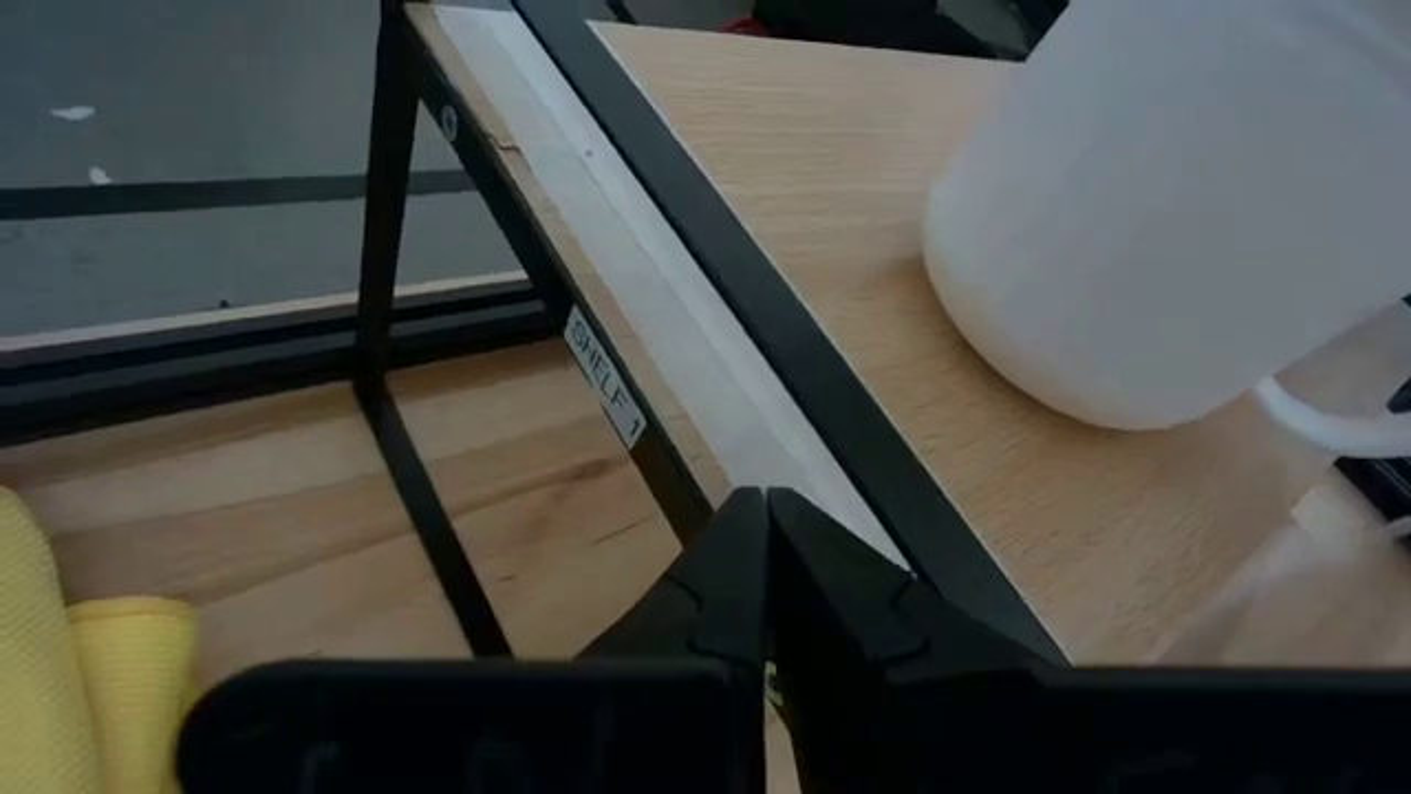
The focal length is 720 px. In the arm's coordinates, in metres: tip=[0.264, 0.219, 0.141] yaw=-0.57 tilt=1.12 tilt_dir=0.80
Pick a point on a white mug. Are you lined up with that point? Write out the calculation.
White mug: pixel (1169, 212)
Spot straight below the gripper: (553, 779)
Offset right in the image ≈ 0.064 m
Offset up in the image ≈ 0.056 m
Image right, in the arm's axes = (cos(yaw), sin(yaw)) = (cos(-0.57), sin(-0.57)) = (0.842, -0.540)
Image up, in the arm's axes = (-sin(yaw), cos(yaw)) = (0.540, 0.842)
Move = offset right × image right + offset up × image up = 0.064 × (0.842, -0.540) + 0.056 × (0.540, 0.842) = (0.084, 0.013) m
Goal = tip + move = (0.264, 0.219) + (0.084, 0.013) = (0.348, 0.232) m
Distance to move = √(0.084² + 0.013²) = 0.085 m
Lined up (within 0.02 m)? 0.085 ≥ 0.02, so no
